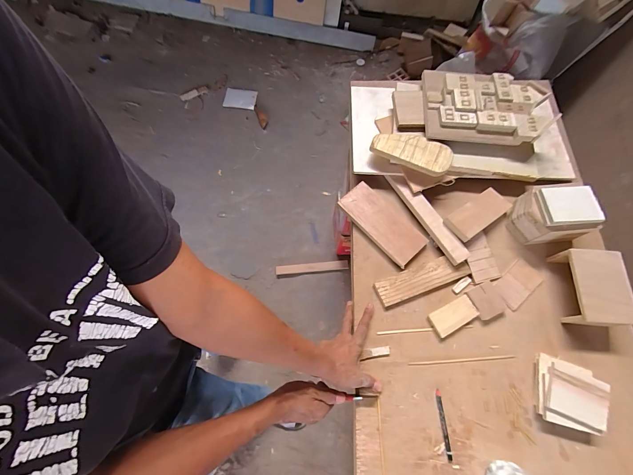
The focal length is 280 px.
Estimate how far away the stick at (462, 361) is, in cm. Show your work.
Edges: (407, 365), (515, 356)
Actual size across the view: about 20.1 cm
Size in the image = sqrt((515 - 407)^2 + (365 - 356)^2) = 108 px
Distance = focal length * actual size / size in the image = 280 * 20.1 / 108 = 52.1 cm
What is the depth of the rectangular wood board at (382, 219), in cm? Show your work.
Edges: (349, 191), (415, 254)
Actual size across the view: about 19.4 cm
Size in the image = sqrt((415 - 349)^2 + (254 - 191)^2) = 91 px
Distance = focal length * actual size / size in the image = 280 * 19.4 / 91 = 59.7 cm
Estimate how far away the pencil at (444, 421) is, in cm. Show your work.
Edges: (437, 389), (450, 462)
Actual size across the view: about 12.9 cm
Size in the image = sqrt((450 - 437)^2 + (462 - 389)^2) = 74 px
Distance = focal length * actual size / size in the image = 280 * 12.9 / 74 = 48.8 cm
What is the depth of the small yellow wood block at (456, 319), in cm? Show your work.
Edges: (433, 328), (472, 303)
Actual size across the view: about 8.7 cm
Size in the image = sqrt((472 - 433)^2 + (328 - 303)^2) = 46 px
Distance = focal length * actual size / size in the image = 280 * 8.7 / 46 = 53.0 cm
